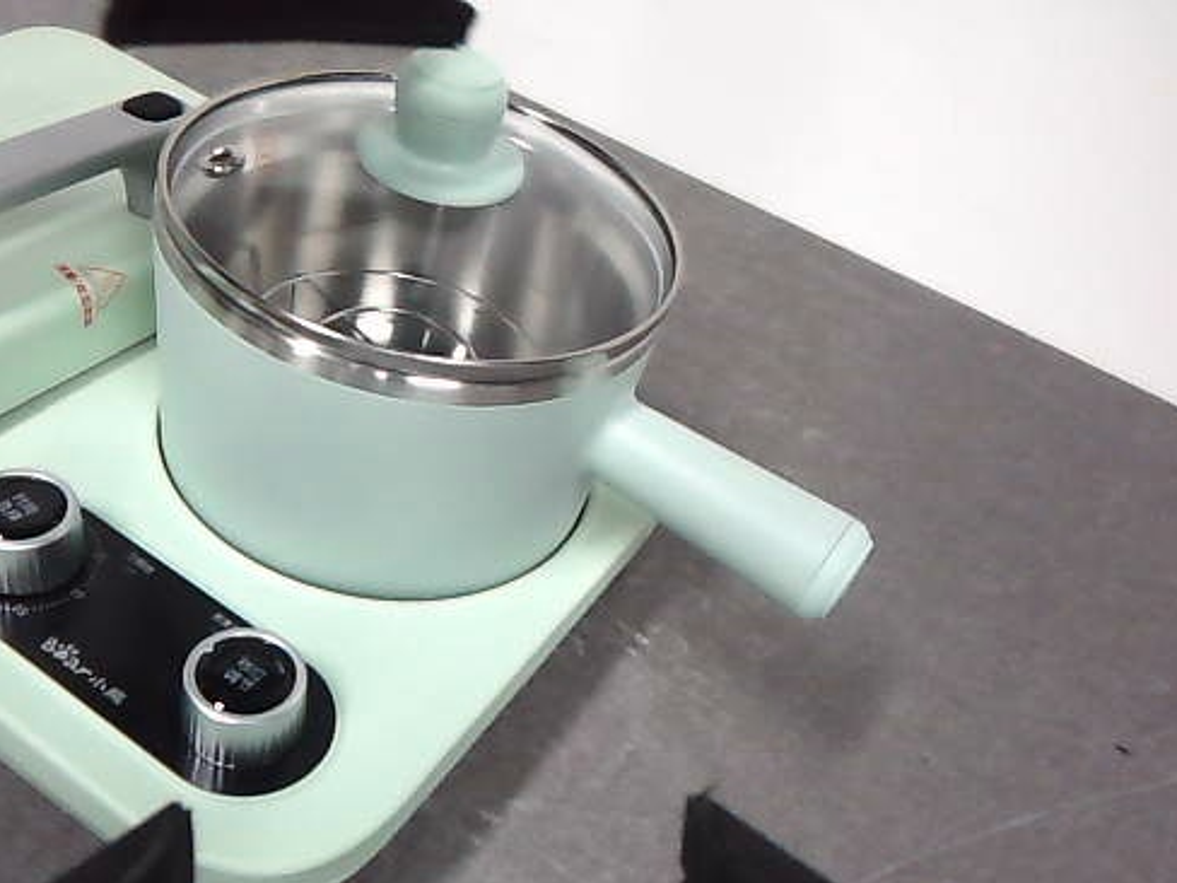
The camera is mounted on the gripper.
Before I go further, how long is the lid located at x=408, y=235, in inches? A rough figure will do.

6

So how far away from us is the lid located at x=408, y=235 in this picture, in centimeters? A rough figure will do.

32

